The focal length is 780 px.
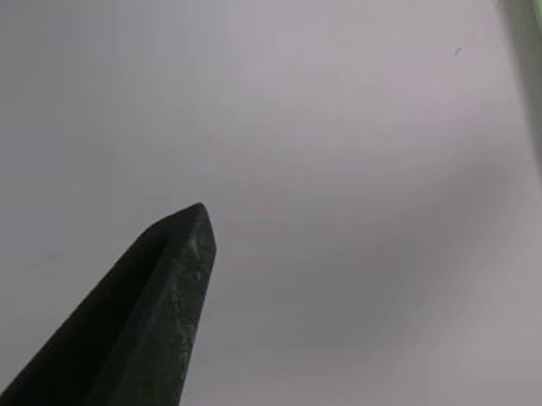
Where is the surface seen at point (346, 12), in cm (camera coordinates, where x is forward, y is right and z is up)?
(21.2, 2.1, 5.0)

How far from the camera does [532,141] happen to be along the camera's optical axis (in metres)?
0.20

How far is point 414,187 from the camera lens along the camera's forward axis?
209 millimetres

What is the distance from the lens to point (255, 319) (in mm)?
220

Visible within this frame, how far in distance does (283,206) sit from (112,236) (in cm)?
4.9

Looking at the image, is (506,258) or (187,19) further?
(187,19)

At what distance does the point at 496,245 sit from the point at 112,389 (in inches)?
5.46

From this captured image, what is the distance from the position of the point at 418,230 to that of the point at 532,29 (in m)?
0.06

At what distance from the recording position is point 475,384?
205mm

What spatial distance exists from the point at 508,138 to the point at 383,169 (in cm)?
3.4

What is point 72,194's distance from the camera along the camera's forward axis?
0.23m

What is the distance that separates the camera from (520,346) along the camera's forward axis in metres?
0.20

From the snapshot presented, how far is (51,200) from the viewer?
0.23 m

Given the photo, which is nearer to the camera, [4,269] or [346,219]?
[346,219]

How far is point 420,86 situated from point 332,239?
0.05 meters

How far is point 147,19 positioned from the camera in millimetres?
226

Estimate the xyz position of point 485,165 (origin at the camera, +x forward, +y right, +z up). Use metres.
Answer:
(0.204, 0.057, 0.010)

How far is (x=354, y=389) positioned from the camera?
214 mm

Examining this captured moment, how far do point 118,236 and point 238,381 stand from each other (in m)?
0.05

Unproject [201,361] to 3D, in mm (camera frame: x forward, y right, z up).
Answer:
(225, -18, -45)
